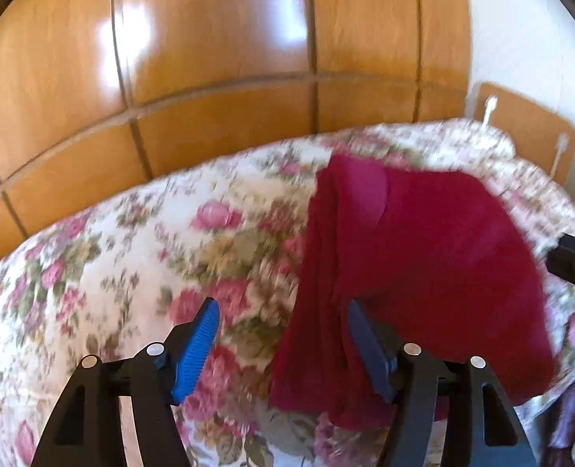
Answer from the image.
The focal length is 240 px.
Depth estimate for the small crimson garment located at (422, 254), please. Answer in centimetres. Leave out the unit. 14.5
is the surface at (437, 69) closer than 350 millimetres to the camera No
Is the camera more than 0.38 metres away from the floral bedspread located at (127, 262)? No
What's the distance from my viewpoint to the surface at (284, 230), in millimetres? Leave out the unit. 263
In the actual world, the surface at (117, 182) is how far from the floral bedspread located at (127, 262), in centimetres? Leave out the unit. 28.6
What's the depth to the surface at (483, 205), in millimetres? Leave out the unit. 174
